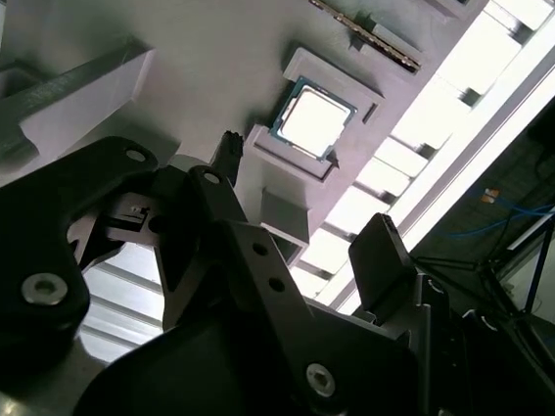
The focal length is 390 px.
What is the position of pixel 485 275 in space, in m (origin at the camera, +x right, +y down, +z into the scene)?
(0.644, 0.209, 1.187)

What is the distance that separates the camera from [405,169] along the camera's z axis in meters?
0.257

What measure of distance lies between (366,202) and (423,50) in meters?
0.102

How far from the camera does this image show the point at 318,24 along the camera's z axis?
8.10 inches

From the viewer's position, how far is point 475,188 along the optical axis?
1.217 metres

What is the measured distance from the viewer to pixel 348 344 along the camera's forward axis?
8.3cm

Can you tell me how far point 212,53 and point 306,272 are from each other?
0.174 meters

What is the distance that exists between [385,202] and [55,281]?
0.777 feet

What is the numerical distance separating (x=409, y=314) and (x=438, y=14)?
168 millimetres

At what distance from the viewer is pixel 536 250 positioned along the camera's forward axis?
1.157m

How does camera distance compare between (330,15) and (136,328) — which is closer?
(330,15)

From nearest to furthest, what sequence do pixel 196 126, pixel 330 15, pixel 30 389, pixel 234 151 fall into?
pixel 30 389
pixel 234 151
pixel 330 15
pixel 196 126

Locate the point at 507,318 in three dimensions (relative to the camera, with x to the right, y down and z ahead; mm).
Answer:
(616, 297, 1024)

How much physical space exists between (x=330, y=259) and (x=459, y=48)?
16.4cm

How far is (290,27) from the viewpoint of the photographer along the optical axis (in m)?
0.207

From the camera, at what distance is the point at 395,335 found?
10.6cm

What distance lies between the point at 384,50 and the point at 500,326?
0.136 meters

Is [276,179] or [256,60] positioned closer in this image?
[256,60]

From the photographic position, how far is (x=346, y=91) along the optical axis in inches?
8.47

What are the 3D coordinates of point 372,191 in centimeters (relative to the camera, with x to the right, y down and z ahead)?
(6.5, -1.1, 26.7)

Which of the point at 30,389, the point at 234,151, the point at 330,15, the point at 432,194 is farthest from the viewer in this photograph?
the point at 432,194

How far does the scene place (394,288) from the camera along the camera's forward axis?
129 millimetres

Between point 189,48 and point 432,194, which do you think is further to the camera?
point 432,194
